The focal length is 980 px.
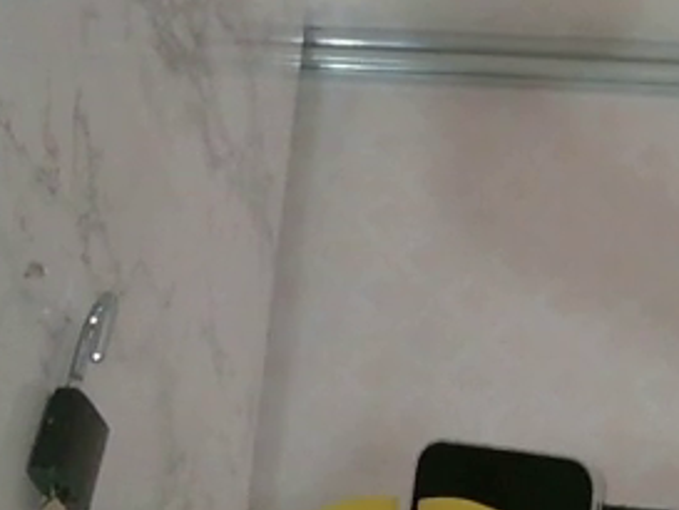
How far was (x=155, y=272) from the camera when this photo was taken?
1.370ft

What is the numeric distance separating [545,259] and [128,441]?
47.1cm

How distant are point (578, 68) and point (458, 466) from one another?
2.148ft

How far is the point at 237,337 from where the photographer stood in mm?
602

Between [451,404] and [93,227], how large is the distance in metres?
0.458

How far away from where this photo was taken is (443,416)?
742mm

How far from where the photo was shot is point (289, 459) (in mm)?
737

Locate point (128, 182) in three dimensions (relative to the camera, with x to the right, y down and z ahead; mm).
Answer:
(-79, -27, 372)

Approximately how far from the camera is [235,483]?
2.036 ft

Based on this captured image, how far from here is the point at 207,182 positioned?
1.649 ft

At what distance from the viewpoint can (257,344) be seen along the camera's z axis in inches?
26.55

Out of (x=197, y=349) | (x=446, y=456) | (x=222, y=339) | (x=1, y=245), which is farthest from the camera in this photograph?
(x=222, y=339)

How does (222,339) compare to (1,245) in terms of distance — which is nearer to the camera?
(1,245)

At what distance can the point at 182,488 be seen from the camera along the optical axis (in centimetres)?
48.5

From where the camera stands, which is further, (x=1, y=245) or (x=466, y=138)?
(x=466, y=138)

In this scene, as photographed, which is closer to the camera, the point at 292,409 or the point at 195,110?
the point at 195,110

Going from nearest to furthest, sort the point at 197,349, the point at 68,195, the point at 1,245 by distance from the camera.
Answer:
1. the point at 1,245
2. the point at 68,195
3. the point at 197,349

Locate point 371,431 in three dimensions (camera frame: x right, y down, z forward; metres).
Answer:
(0.025, 0.134, 0.742)

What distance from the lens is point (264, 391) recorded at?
0.758 meters

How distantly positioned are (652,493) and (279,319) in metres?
0.314

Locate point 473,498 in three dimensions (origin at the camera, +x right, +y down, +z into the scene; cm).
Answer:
(3.1, 5.5, 22.0)

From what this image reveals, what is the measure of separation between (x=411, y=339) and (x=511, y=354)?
0.079 m
